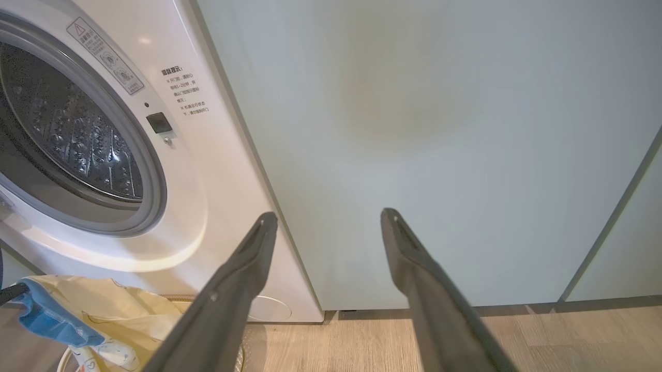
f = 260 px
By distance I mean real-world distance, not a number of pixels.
As the crow flies, pixel (x=159, y=80) to pixel (x=426, y=148) is 0.278 metres.
As the crow flies, pixel (x=549, y=76) to pixel (x=439, y=197) is 0.155 metres.
As the crow flies, pixel (x=600, y=279) to pixel (x=488, y=167) is 0.323 metres.
The depth at pixel (x=367, y=101) is 0.239 metres.
Pixel (x=549, y=76) is at a depth of 0.214 metres.
The camera is separated from pixel (x=159, y=80) by 0.238 metres.
